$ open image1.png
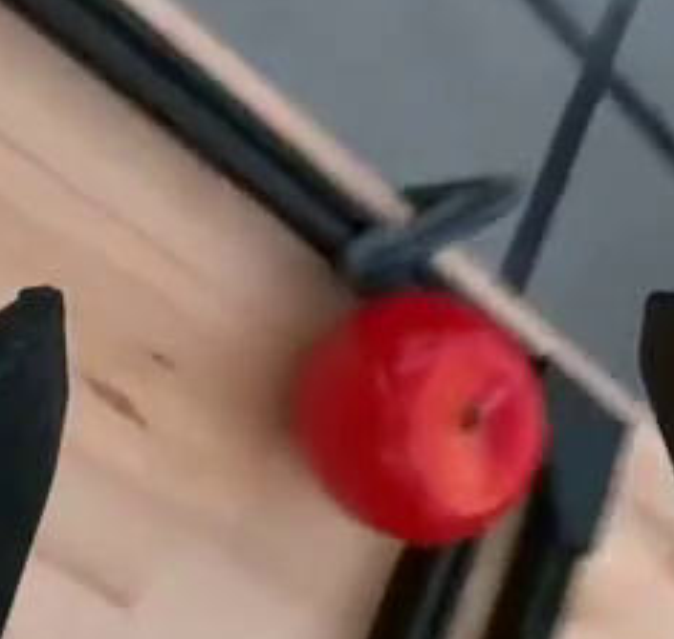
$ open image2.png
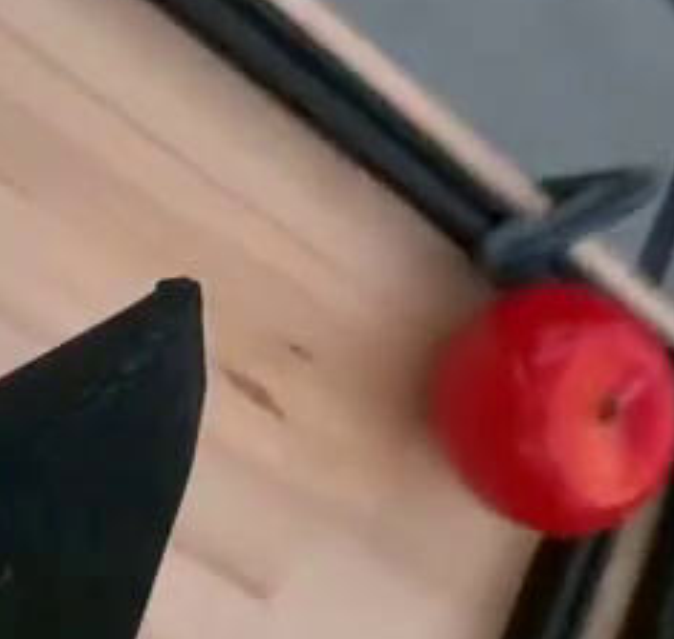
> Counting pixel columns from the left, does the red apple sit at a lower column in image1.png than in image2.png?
yes
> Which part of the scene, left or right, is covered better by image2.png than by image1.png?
left
